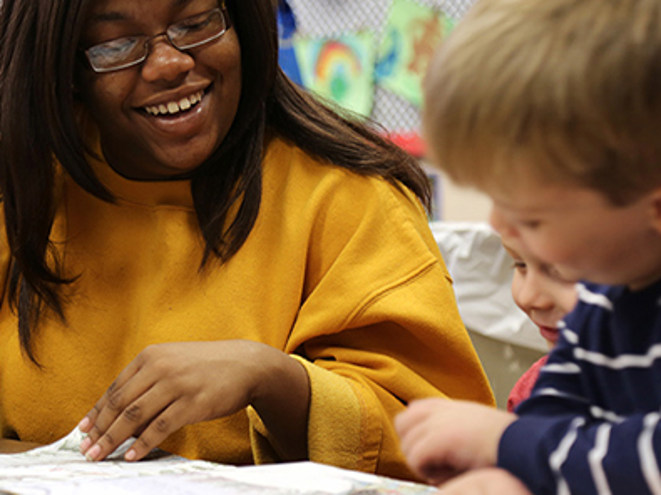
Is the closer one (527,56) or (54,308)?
(527,56)

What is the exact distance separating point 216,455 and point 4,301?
330mm

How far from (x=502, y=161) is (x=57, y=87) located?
0.65 meters

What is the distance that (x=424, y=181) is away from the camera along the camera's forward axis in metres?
1.16

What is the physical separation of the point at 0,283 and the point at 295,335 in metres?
0.36

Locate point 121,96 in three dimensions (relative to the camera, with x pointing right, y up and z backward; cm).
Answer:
(-23, 17, -107)

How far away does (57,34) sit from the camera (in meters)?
1.02

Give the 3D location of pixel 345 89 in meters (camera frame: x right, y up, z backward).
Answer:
(0.03, 0.36, -2.23)

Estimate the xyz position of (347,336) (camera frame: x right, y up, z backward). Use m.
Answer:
(0.02, -0.09, -1.03)

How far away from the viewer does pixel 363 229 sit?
41.7 inches

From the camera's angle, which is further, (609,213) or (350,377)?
(350,377)

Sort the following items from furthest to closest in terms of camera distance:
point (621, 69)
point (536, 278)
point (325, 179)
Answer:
point (325, 179) → point (536, 278) → point (621, 69)

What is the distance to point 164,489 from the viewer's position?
716 millimetres

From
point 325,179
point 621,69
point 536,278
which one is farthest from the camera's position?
point 325,179

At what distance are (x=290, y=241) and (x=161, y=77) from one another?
0.22 metres

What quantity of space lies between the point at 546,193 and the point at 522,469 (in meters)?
0.15

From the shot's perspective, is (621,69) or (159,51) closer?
(621,69)

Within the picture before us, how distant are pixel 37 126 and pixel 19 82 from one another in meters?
0.05

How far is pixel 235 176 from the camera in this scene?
112 centimetres

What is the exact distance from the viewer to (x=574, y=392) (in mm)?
624

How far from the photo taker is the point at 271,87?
1.15 meters

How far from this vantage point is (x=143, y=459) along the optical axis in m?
0.86

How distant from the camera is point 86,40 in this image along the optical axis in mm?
1048
